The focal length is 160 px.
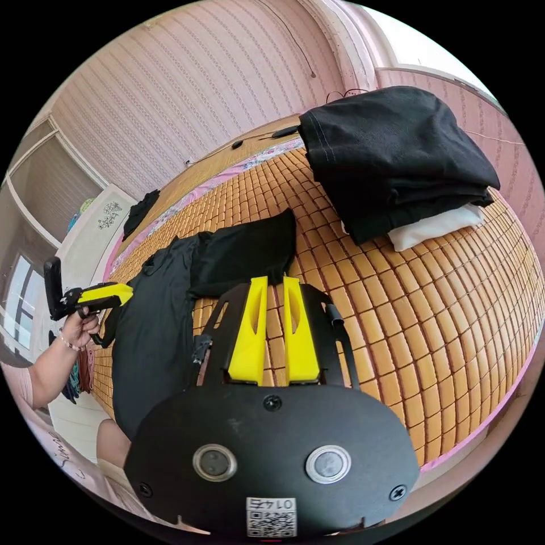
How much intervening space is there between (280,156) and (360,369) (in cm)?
61.0

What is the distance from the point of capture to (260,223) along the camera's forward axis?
0.307 meters

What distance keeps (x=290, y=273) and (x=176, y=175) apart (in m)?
1.699

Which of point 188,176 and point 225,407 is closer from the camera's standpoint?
point 225,407

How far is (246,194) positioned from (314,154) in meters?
0.344

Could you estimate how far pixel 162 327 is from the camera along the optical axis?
0.286 m

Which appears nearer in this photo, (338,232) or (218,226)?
(338,232)

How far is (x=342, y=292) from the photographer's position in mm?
189

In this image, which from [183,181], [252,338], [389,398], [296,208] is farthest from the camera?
[183,181]

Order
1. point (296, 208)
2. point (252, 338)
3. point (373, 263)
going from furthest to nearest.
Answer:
point (296, 208) > point (373, 263) > point (252, 338)

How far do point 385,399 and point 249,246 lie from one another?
301mm

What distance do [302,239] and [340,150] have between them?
158mm

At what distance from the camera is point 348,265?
20.1 centimetres

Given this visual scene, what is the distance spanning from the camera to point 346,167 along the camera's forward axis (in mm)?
103

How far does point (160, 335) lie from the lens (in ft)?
0.911

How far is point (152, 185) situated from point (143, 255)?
4.191ft

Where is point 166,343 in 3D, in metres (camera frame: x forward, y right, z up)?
(0.260, -0.212, -0.127)

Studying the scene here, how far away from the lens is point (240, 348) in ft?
0.223

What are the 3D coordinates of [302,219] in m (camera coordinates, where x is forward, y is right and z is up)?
(0.272, 0.052, 0.106)

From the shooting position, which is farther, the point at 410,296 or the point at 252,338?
the point at 410,296

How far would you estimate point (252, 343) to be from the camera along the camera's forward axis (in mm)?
71

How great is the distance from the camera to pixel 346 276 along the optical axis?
196mm

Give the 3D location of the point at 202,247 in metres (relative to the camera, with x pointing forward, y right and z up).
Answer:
(0.346, -0.164, 0.074)
